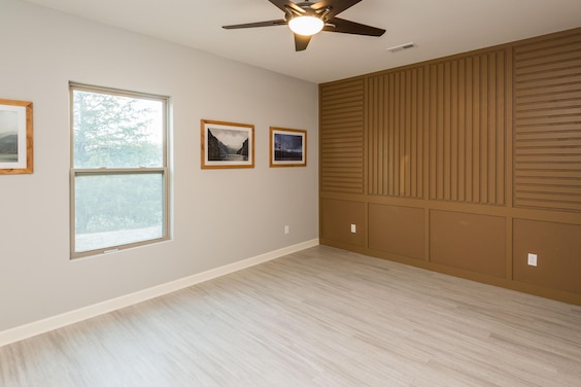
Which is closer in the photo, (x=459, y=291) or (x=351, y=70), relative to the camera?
(x=459, y=291)

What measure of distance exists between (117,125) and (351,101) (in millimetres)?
3225

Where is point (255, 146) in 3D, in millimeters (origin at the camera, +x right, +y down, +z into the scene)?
(-463, -635, 4439)

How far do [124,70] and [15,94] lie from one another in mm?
895

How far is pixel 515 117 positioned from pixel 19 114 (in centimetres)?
462

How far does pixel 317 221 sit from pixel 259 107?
2159 mm

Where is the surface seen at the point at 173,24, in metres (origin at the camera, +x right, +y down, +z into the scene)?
(-1.09, -1.58, 3.08)

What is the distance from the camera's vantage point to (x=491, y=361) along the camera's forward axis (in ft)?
7.39

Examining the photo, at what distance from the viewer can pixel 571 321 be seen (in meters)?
2.82

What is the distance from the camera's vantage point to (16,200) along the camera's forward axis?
2.64 m

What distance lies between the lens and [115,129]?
3240 mm

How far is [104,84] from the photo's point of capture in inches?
121

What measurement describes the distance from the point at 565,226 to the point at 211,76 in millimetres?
4109

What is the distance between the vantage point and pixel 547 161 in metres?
3.26

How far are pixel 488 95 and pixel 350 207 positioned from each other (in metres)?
2.34

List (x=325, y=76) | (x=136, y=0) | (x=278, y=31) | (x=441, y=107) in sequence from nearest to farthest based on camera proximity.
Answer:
(x=136, y=0)
(x=278, y=31)
(x=441, y=107)
(x=325, y=76)

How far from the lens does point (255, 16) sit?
2.96m

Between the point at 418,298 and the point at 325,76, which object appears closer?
the point at 418,298

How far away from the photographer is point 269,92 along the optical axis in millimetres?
4574

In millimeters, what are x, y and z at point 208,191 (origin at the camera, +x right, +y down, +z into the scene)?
(-976, -18, 3930)

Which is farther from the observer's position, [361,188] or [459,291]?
[361,188]

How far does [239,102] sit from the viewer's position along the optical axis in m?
4.21

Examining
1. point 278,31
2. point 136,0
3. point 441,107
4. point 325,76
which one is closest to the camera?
point 136,0
